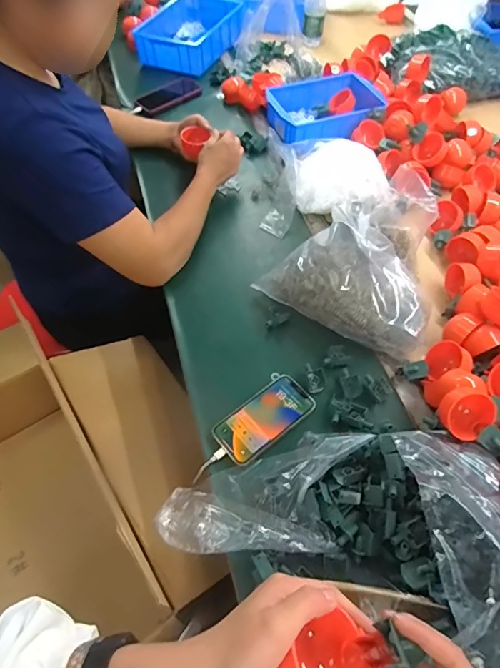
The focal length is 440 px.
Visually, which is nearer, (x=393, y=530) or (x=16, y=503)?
(x=393, y=530)

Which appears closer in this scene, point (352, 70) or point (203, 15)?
point (352, 70)

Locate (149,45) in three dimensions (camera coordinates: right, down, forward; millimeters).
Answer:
(-262, -752, 1153)

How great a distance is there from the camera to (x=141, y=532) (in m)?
0.66

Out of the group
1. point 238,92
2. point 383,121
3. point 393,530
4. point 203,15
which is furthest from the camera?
point 203,15

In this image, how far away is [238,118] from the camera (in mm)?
1097

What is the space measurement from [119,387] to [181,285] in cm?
22.2

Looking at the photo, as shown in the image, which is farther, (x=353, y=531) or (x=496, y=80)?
(x=496, y=80)

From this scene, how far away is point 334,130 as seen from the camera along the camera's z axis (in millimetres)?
991

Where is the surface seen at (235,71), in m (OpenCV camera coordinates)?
(-0.038, -0.680, 1.147)

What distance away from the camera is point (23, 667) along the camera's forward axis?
29.0cm

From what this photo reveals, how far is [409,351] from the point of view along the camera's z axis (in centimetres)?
68.7

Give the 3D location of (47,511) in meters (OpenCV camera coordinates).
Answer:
(-0.357, 0.313, 0.778)

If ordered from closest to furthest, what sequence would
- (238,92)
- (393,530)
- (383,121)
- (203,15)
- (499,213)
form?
(393,530)
(499,213)
(383,121)
(238,92)
(203,15)

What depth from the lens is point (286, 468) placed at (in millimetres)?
571

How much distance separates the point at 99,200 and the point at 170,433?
16.22 inches

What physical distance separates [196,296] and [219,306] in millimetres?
46

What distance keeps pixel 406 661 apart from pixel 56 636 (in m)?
0.24

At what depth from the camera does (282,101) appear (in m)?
1.05

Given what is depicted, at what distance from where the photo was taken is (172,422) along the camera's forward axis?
812 millimetres

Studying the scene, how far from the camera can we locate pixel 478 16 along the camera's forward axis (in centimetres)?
118.8

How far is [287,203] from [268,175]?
115 millimetres

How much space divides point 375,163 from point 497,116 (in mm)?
441
